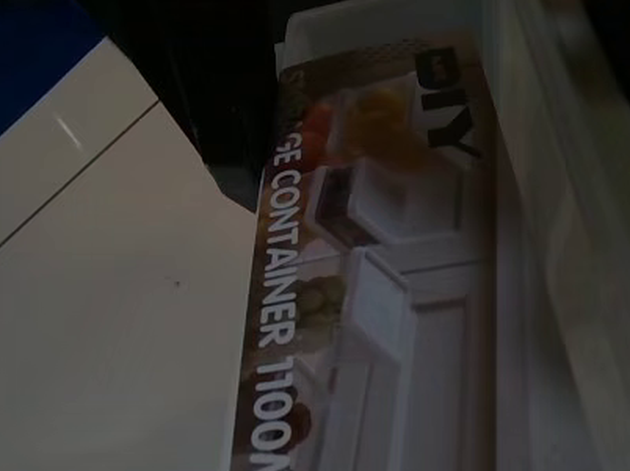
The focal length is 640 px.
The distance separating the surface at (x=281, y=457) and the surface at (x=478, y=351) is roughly 2.7 centimeters.
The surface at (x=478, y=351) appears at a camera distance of 7.6 centimeters.
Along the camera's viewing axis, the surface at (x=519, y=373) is 7.4 centimeters out.
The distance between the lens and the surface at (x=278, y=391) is 7.2 centimeters.
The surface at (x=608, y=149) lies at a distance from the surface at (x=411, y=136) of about 2.9 centimeters.
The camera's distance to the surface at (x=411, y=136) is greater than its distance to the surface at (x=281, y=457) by 2.2 centimeters.
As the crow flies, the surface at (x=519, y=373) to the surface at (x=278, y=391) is 2.9 centimeters.
